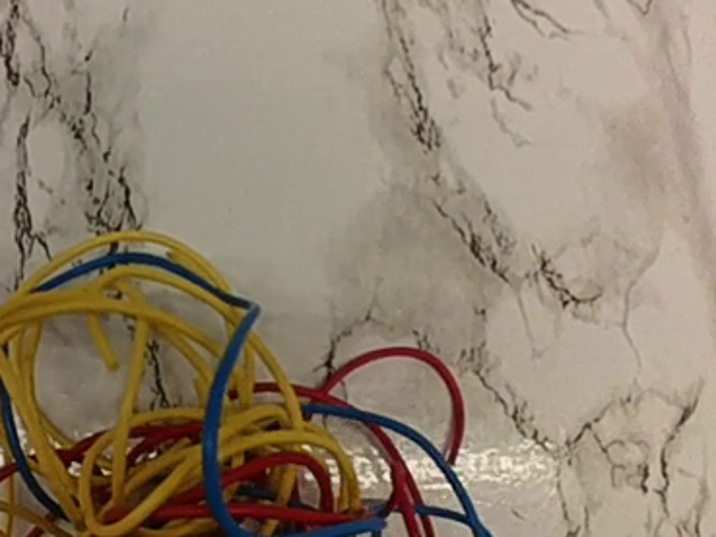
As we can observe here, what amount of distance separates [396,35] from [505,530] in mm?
123

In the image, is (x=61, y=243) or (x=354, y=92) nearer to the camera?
(x=61, y=243)

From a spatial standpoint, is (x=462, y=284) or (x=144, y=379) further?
(x=462, y=284)

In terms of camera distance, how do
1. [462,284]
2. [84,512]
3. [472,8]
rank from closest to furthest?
[84,512] → [462,284] → [472,8]

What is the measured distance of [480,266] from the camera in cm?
15.5

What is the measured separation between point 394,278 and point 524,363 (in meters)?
0.037

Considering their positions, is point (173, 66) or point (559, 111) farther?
point (559, 111)

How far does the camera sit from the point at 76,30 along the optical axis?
14.6 centimetres

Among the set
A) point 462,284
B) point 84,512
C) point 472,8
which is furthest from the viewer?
point 472,8

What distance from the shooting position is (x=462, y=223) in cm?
15.6

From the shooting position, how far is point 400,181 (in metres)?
0.155

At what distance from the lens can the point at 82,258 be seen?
0.132 m

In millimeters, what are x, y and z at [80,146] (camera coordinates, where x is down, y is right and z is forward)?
(-28, -62, 140)

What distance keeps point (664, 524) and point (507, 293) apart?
0.074 metres

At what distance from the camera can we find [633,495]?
151 mm

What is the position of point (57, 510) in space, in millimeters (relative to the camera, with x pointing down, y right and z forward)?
(49, -58, 116)

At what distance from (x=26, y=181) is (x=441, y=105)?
101 millimetres

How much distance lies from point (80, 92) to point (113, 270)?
46 mm

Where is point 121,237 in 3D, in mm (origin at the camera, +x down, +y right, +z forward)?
(-6, -50, 135)

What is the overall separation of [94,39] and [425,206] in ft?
0.293

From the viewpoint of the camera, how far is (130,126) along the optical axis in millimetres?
144

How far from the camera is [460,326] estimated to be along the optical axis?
0.150 meters

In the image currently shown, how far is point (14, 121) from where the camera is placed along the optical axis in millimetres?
137
